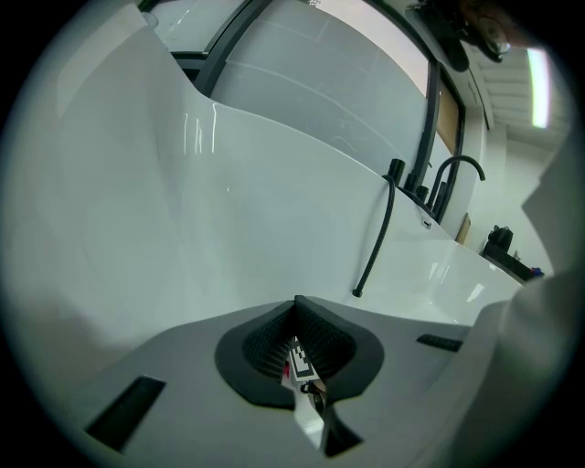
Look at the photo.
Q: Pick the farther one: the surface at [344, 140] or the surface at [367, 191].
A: the surface at [344, 140]
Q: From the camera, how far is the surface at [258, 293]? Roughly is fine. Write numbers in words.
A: twenty-four centimetres
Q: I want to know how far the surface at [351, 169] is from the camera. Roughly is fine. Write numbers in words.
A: twenty-four centimetres
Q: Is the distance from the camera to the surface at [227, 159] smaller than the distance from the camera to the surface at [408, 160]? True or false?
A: true
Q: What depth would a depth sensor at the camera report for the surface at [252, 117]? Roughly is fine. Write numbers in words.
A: sixteen centimetres
